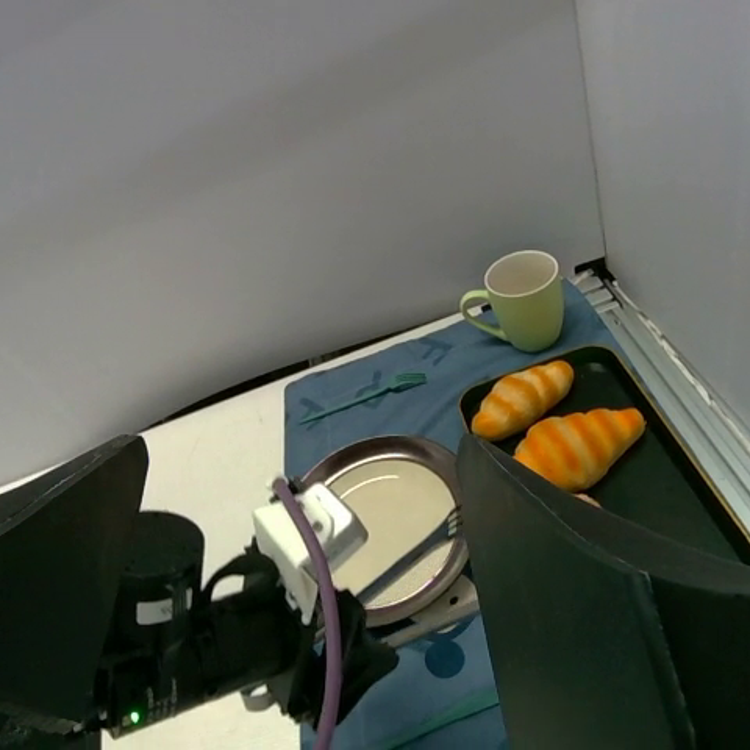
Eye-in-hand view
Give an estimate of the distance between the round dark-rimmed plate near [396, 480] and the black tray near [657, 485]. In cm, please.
25.7cm.
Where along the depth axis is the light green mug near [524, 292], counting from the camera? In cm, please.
72.7cm.
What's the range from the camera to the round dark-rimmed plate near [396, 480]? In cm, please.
67.8cm.
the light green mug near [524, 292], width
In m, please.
0.103m.
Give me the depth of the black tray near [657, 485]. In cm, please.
56.9cm.
